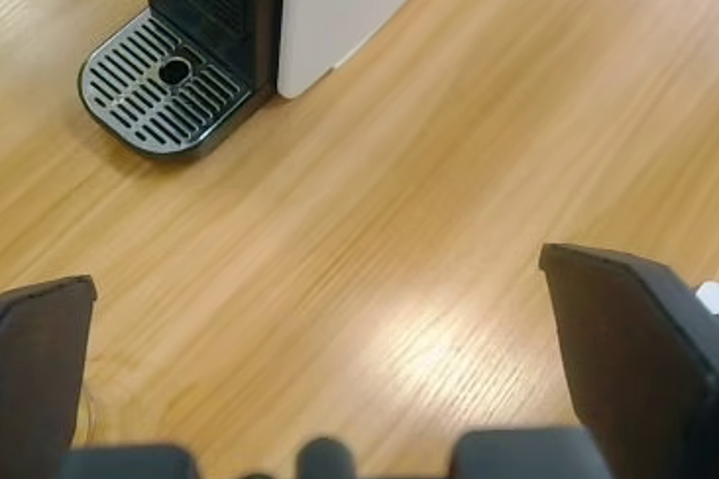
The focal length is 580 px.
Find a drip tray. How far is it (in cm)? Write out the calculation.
Position in the image: (152, 87)
Endpoints: (102, 45), (210, 136)
Apparent size = sqrt((210 - 102)^2 + (136 - 45)^2) = 141 px
Physical size ≈ 8.3 cm
Depth = focal length * physical size / apparent size = 580 * 8.3 / 141 = 34.1 cm
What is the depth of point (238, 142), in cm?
36.1
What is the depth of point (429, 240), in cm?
35.9
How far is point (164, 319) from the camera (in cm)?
32.8
